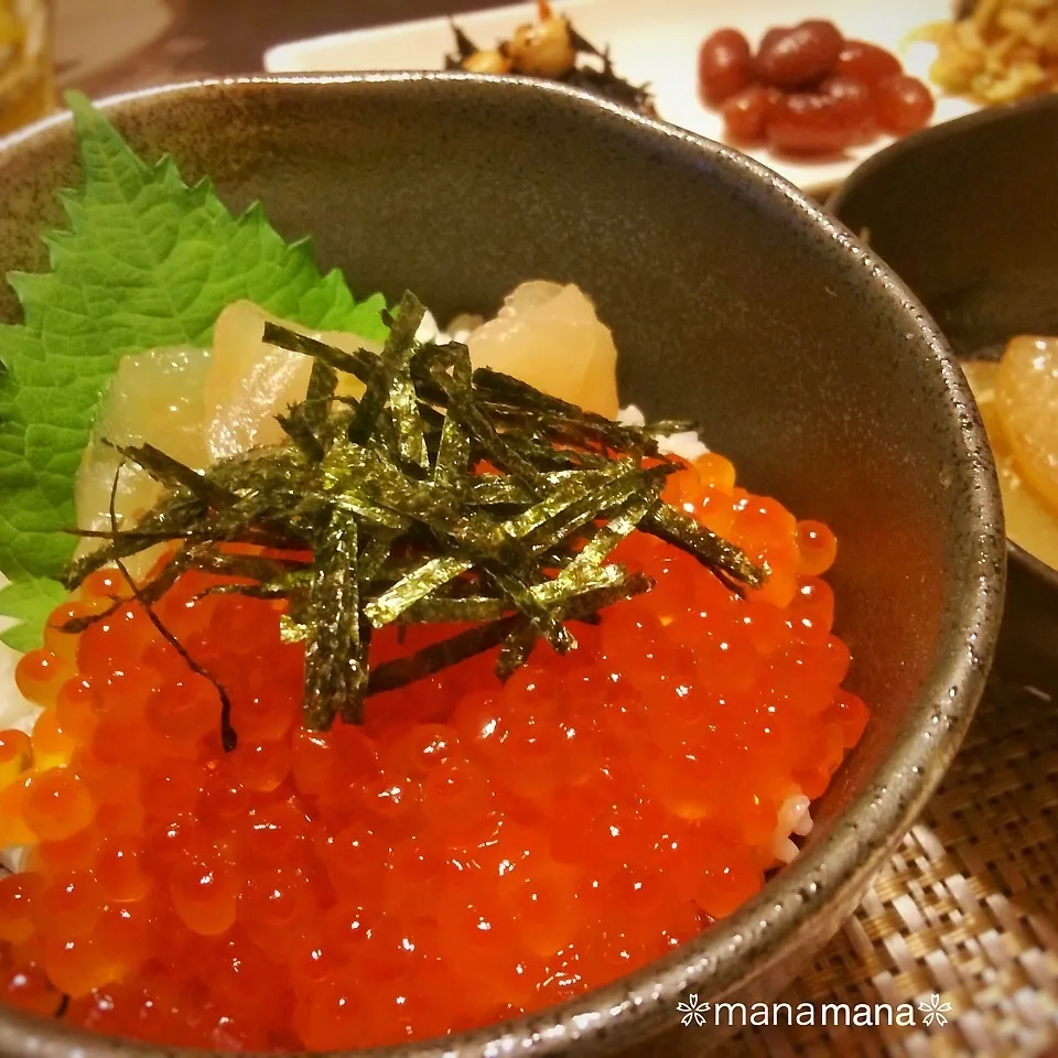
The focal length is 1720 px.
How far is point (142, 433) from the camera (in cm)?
22.4
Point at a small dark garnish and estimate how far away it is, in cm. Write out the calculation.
Location: (418, 515)
Endpoints: (71, 564), (737, 548)
Span in the image = sqrt((737 - 71)^2 + (564 - 548)^2) = 666 px
Physical span: about 7.7 cm
Depth = focal length * physical span / span in the image = 1720 * 7.7 / 666 = 19.9 cm
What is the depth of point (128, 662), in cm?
19.3
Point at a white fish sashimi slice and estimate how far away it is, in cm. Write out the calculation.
Location: (142, 419)
Endpoints: (81, 551), (189, 348)
Span in the image = sqrt((189 - 81)^2 + (551 - 348)^2) = 230 px
Physical span: about 3.0 cm
Depth = focal length * physical span / span in the image = 1720 * 3.0 / 230 = 22.4 cm
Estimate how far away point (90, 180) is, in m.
0.23
